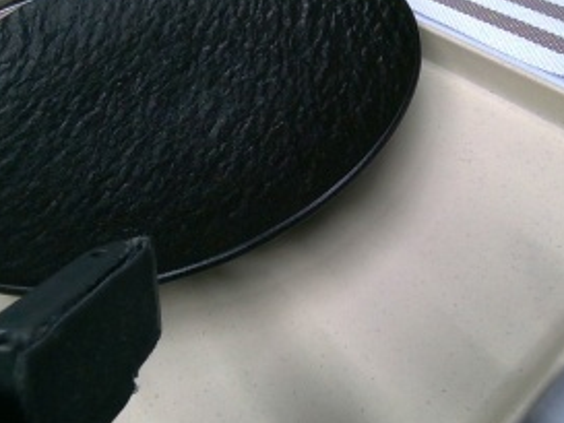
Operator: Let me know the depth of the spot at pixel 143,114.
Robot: 19.5 cm
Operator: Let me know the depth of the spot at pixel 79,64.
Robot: 21.9 cm
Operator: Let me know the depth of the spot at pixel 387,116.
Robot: 15.3 cm
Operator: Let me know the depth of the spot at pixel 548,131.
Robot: 15.8 cm
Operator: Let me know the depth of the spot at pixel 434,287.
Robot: 13.4 cm
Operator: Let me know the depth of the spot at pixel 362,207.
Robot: 15.6 cm
